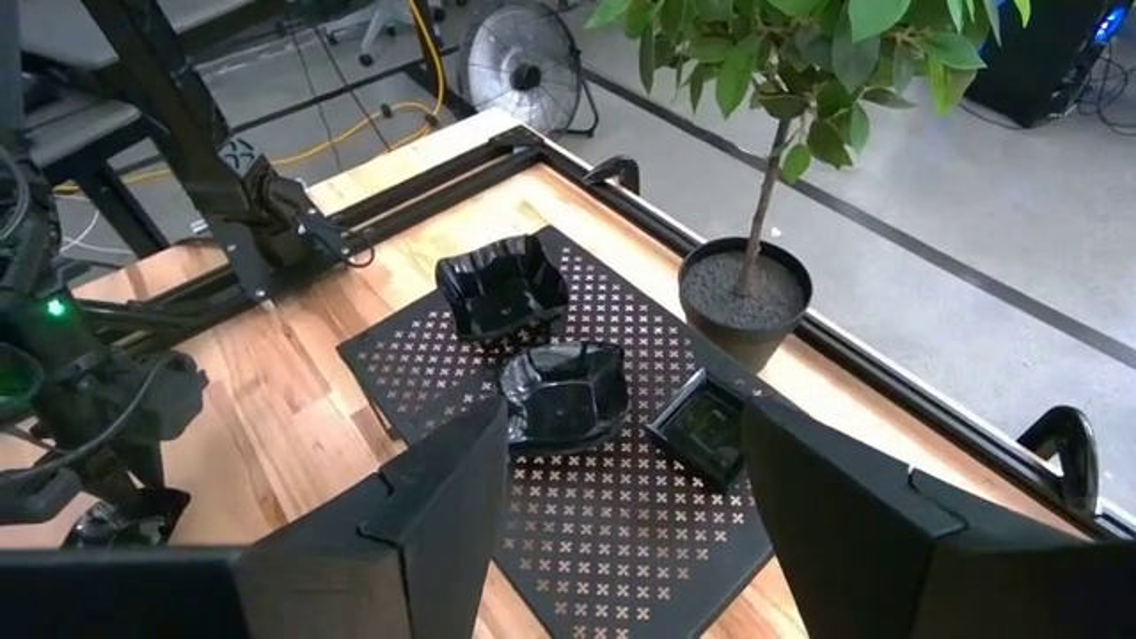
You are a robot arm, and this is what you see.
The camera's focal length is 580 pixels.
(1) Suppose you stand behind the camera facing the same way. Which shoulder, left or right, is the round black plant pot located at x=751, y=345 farther from?
Solution: left
(2) If only the left half of the picture were kept, would the part of the round black plant pot located at x=751, y=345 be cropped out?
Solution: yes
